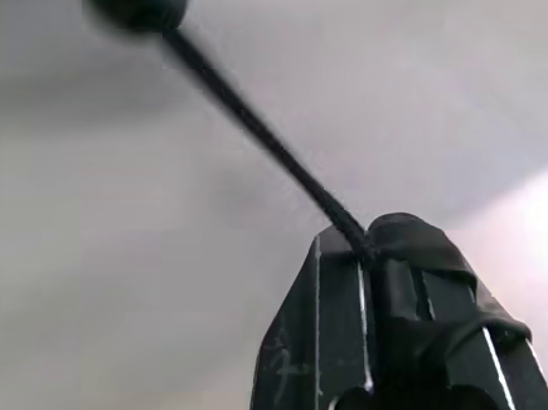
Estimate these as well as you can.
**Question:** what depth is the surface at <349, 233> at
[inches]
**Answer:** It's 3.1 in away.

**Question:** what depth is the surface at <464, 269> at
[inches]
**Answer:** It's 2.8 in away.

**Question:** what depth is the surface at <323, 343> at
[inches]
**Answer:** It's 2.4 in away.

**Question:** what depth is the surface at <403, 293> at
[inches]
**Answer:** It's 2.6 in away.

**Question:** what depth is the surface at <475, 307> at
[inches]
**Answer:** It's 2.6 in away.

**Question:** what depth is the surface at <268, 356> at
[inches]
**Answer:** It's 2.4 in away.

